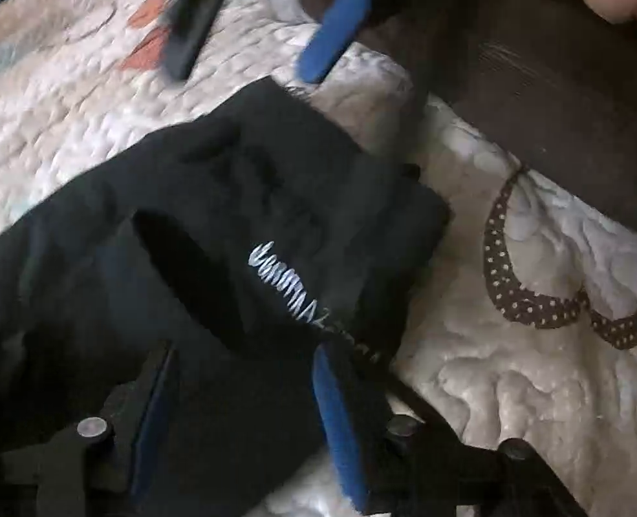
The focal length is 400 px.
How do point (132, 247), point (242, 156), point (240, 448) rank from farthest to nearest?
point (242, 156) > point (132, 247) > point (240, 448)

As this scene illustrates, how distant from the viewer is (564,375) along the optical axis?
12.4 centimetres

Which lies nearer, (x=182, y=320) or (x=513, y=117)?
(x=182, y=320)

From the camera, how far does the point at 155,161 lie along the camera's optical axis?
0.554ft

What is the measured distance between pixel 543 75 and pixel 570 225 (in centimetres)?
6.6

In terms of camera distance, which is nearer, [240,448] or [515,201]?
[240,448]

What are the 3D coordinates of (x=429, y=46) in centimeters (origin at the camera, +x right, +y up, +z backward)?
(6.1, 10.7, -17.8)

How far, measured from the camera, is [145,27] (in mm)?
310

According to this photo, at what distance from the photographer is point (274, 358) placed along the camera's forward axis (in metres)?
0.132

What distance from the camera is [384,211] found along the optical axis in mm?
146

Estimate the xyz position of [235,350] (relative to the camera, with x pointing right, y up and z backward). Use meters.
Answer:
(-0.028, -0.032, -0.133)

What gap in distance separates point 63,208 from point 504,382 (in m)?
0.206

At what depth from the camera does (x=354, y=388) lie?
9.3cm

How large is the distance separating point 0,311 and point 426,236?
0.192m

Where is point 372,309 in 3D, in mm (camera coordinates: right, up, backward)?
(19, -18, -136)

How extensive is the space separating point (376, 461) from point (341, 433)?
1.3 cm

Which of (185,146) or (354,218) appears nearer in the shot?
(354,218)

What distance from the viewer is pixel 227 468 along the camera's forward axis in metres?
0.116

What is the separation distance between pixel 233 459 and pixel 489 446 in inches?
3.45

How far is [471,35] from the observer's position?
0.520 feet

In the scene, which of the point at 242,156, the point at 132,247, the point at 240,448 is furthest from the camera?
the point at 242,156

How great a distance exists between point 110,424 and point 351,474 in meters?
0.050

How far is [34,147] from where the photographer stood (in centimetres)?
24.8
